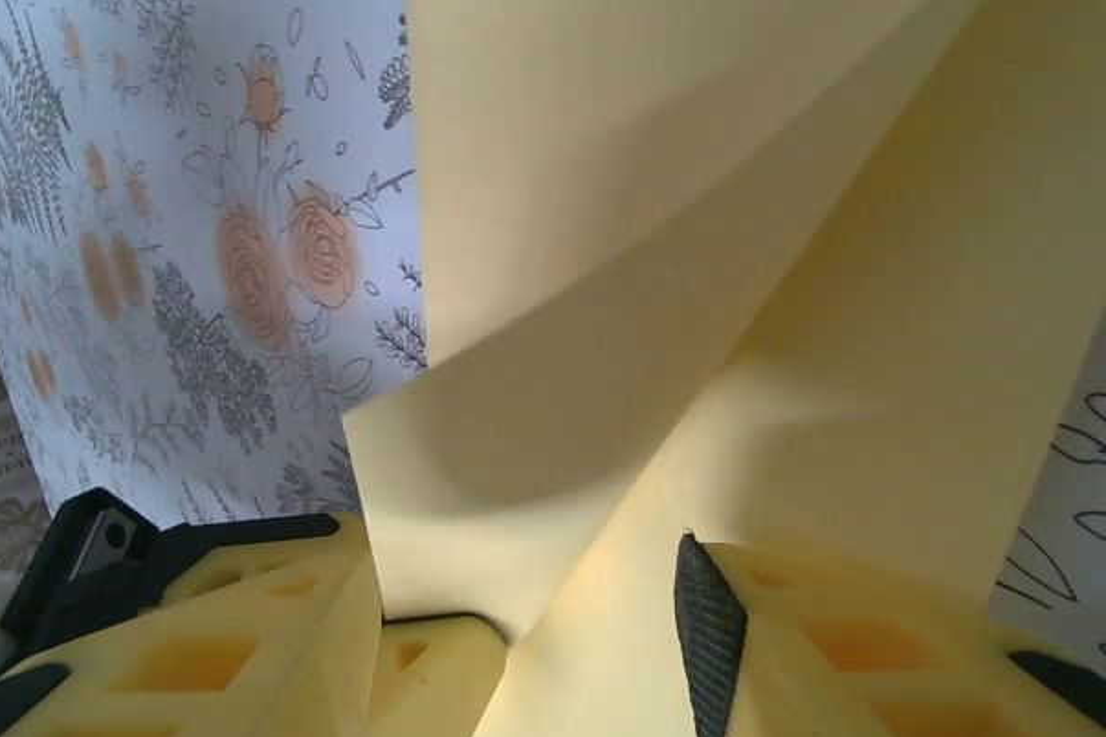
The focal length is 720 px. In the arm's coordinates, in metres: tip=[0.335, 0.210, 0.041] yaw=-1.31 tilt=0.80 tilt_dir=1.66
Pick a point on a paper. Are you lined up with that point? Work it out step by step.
Paper: pixel (496, 462)
Going straight down, the gripper lands at: (658, 492)
Offset right in the picture ~ -0.018 m
Offset up in the picture ~ 0.007 m
Picture right, in the arm's axes = (cos(yaw), sin(yaw)) = (cos(-1.31), sin(-1.31)) = (0.258, -0.966)
Picture up, in the arm's axes = (-sin(yaw), cos(yaw)) = (0.966, 0.258)
Move = offset right * picture right + offset up * picture up = -0.018 * (0.258, -0.966) + 0.007 * (0.966, 0.258) = (0.002, 0.019) m
Target = tip + move = (0.335, 0.210) + (0.002, 0.019) = (0.337, 0.229) m
Distance to move = sqrt(0.002**2 + 0.019**2) = 0.019 m
Lined up (within 0.02 m)? 0.019 < 0.02, so yes
